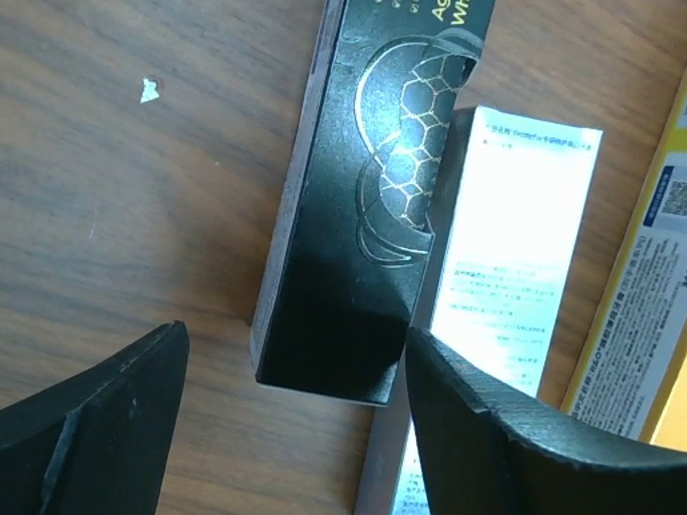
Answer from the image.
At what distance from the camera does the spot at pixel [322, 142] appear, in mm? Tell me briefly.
In camera coordinates, the spot at pixel [322, 142] has a depth of 138 mm.
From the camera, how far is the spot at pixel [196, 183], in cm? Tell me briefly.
Relative to the camera, the spot at pixel [196, 183] sits at a depth of 17.9 cm.
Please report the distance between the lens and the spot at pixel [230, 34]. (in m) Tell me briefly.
The spot at pixel [230, 34] appears at a camera distance of 0.171 m.
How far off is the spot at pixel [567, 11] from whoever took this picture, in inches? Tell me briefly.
The range from the camera to the spot at pixel [567, 11] is 7.5 in.
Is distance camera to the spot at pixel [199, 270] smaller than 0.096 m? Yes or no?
No
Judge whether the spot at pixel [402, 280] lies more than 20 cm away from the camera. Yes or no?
No
